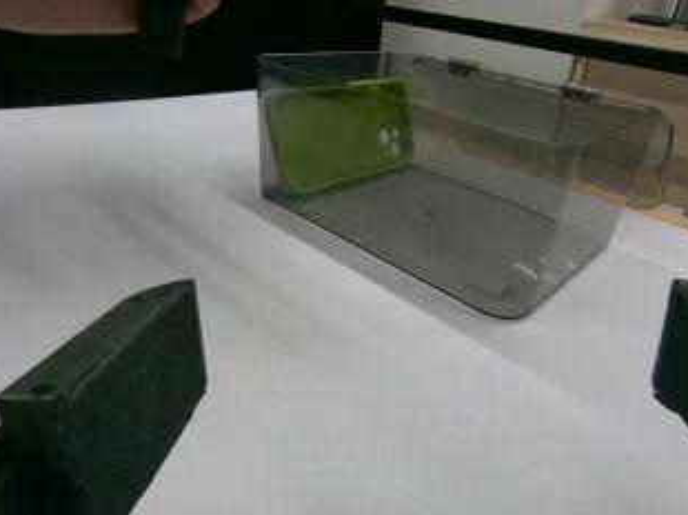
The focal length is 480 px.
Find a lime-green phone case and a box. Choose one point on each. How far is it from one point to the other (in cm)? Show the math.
Lime-green phone case: pixel (338, 127), depth ≈ 28.4 cm
Box: pixel (469, 169), depth ≈ 23.6 cm
Gap in the image plane ≈ 7.7 cm
Depth gap = 28.4 - 23.6 = 4.8 cm
Total distance = √(gap in the image plane² + depth gap²) = √(7.7² + 4.8²) = 9.1 cm
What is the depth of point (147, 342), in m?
0.072
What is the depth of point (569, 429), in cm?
19.7
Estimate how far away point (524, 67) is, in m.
1.465
